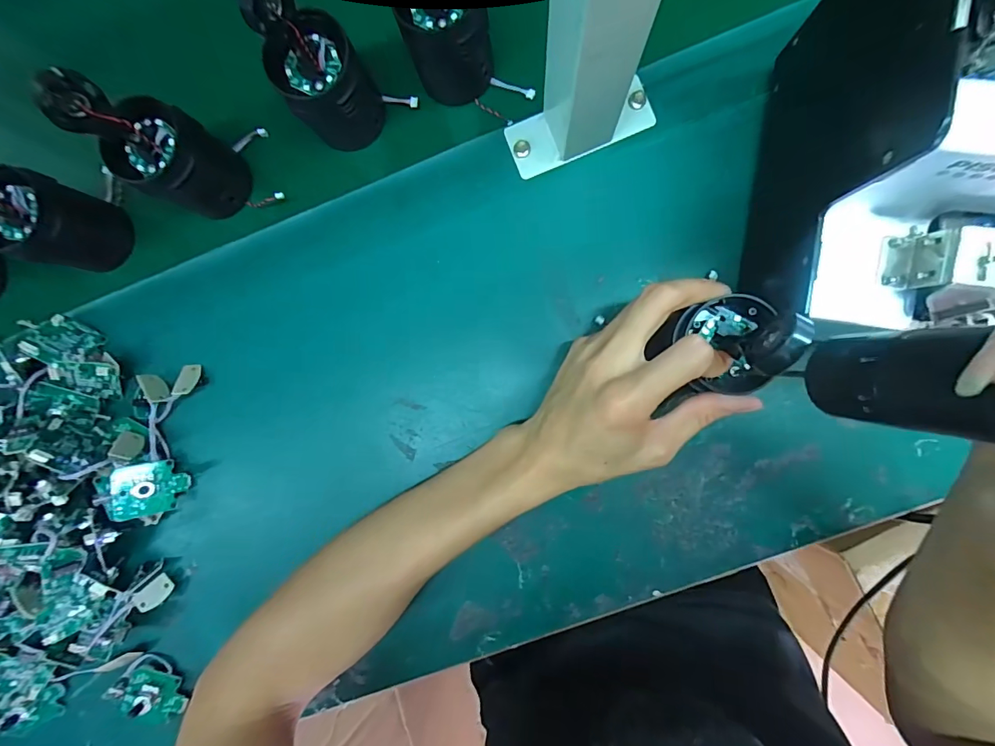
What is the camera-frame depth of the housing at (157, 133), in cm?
28.1
